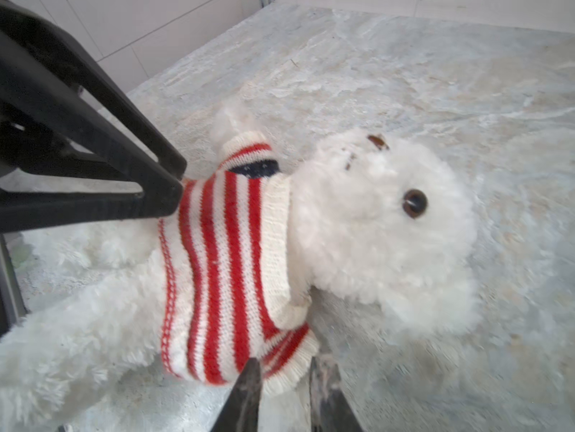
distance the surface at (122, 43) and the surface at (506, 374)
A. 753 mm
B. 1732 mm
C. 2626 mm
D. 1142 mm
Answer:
A
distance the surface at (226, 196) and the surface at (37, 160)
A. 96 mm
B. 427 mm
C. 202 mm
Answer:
A
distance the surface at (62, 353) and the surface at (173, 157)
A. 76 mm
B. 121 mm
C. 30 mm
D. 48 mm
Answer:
B
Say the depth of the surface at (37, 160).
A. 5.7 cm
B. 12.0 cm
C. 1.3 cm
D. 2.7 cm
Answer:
B
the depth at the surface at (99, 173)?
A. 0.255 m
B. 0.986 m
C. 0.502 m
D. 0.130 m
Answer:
D
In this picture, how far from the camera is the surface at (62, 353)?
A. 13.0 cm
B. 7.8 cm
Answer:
A
